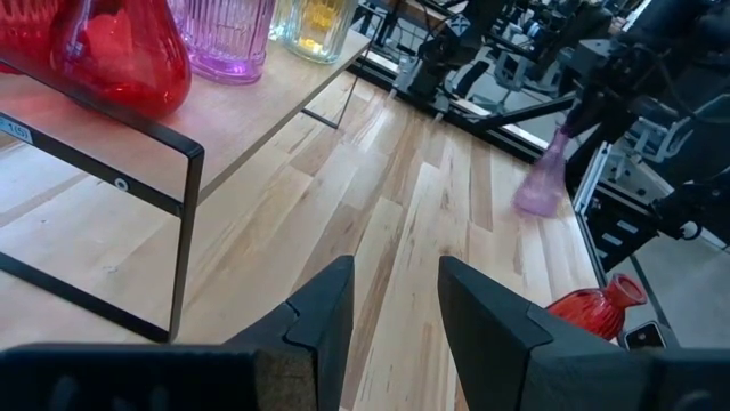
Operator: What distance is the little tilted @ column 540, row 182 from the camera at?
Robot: 60.4 centimeters
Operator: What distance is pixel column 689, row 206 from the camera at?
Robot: 77.0 centimeters
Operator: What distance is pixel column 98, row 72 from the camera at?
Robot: 20.0 centimeters
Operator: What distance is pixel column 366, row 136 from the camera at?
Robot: 60.8 centimeters
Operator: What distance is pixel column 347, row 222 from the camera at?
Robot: 44.3 centimeters
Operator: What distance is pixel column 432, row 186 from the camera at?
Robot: 57.5 centimeters
